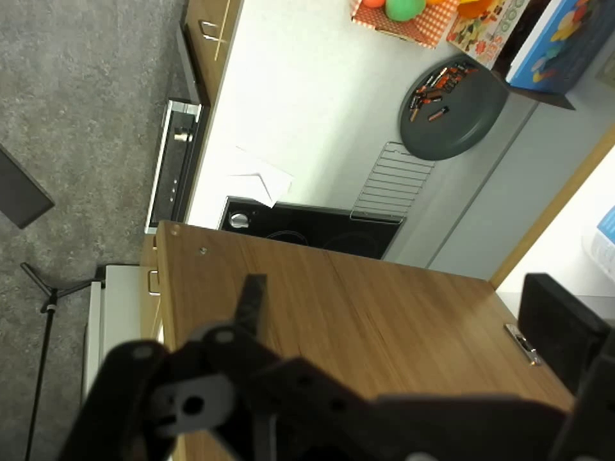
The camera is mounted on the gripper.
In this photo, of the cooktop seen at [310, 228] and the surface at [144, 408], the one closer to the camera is the surface at [144, 408].
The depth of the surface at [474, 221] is 1167 millimetres.
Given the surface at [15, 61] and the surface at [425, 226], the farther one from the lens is the surface at [15, 61].
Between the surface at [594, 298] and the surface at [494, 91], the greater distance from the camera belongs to the surface at [494, 91].
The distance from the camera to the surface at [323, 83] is 966 millimetres.
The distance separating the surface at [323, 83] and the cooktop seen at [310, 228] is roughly 397 millimetres.
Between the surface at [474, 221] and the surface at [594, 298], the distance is 512 millimetres.
